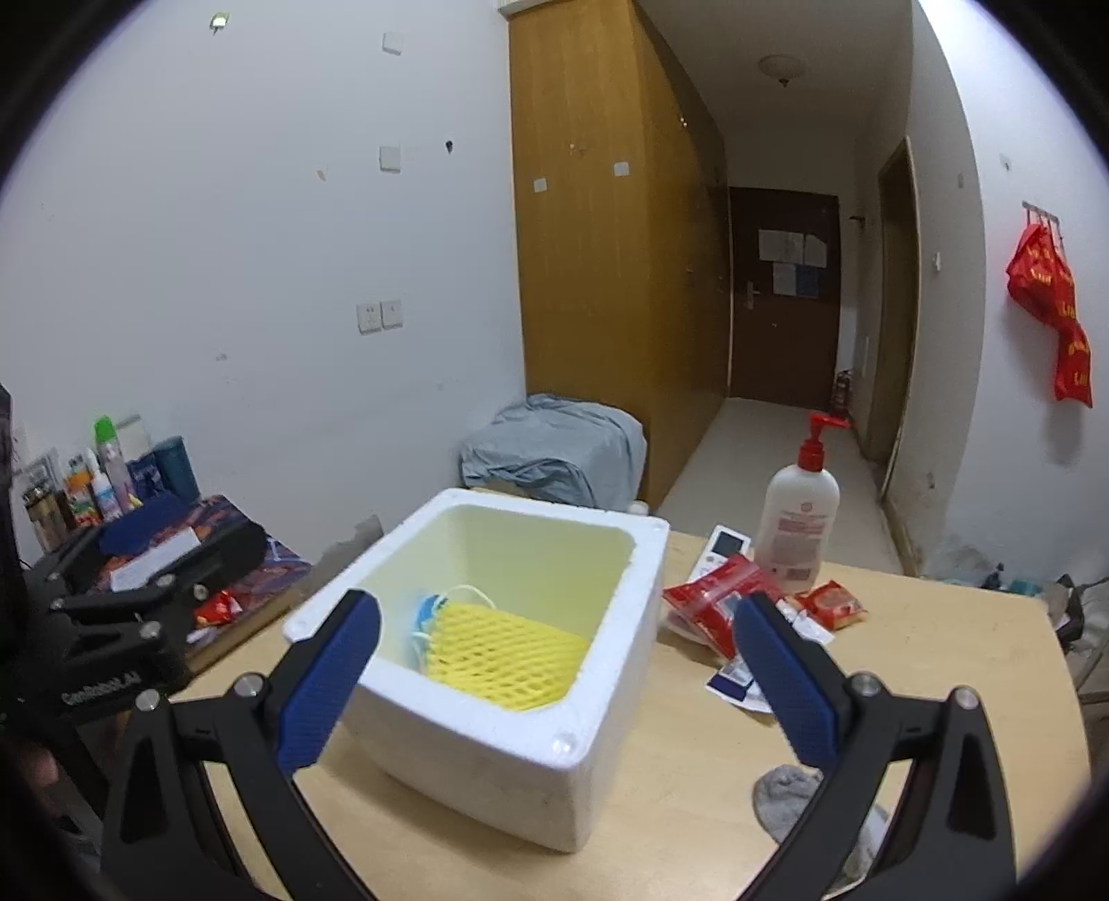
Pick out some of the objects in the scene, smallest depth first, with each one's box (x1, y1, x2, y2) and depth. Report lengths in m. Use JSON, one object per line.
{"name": "white styrofoam box", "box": [284, 489, 669, 852], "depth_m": 0.132}
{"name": "yellow foam net", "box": [424, 602, 588, 711], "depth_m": 0.239}
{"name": "blue face mask", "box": [412, 584, 497, 669], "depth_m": 0.275}
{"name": "red plastic packet", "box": [663, 554, 784, 661], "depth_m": 0.342}
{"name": "red plastic packet", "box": [794, 581, 868, 631], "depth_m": 0.347}
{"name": "white pump bottle", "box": [753, 412, 849, 595], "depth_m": 0.361}
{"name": "wooden wardrobe", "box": [509, 0, 731, 507], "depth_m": 1.316}
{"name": "gray cloth", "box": [461, 394, 647, 511], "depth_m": 1.485}
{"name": "brown door", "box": [730, 188, 841, 410], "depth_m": 3.262}

